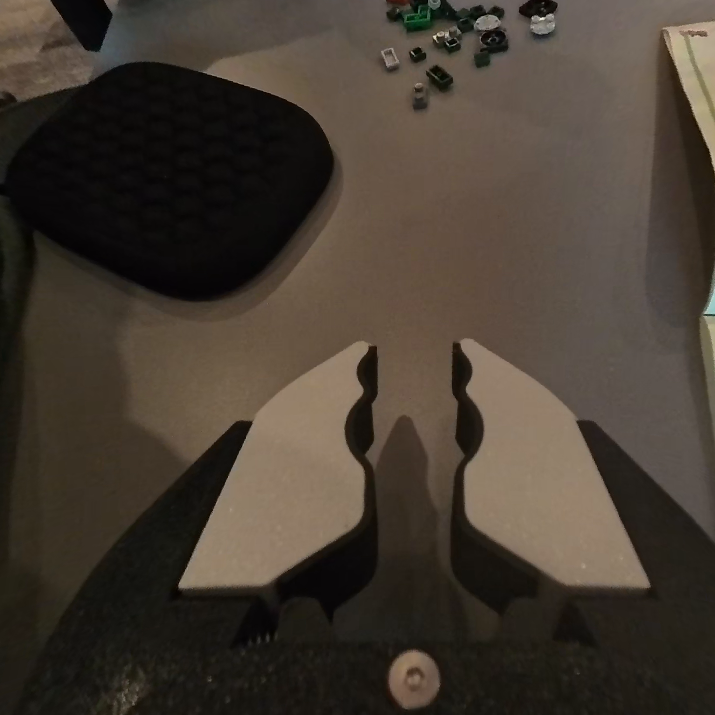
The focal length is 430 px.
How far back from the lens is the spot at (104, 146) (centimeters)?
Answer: About 26.7 cm.
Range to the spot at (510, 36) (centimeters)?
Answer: The spot at (510, 36) sits about 25.6 cm away.
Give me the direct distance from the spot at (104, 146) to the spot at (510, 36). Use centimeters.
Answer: Estimated: 24.2 cm.
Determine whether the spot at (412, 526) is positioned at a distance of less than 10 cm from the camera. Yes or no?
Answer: No
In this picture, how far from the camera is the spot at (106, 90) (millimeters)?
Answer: Roughly 292 mm.
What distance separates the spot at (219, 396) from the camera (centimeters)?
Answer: 20.2 cm, roughly.
